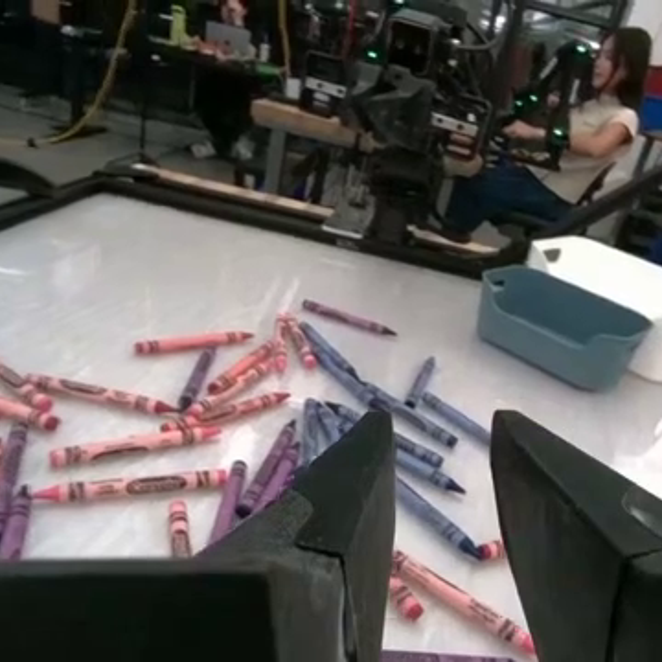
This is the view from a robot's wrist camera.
[request] Suppose this picture is shown in an ordinary, unmirrored preview. Does the blue crayon at [422, 508] appear on the right or left side of the purple crayon at [285, 434]? Return JSON.
[reply] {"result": "right"}
[request] If the image is turned a quarter turn counterclockwise, does the purple crayon at [285, 434] end up higher or lower than the blue crayon at [422, 508]? Return JSON.
[reply] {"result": "lower"}
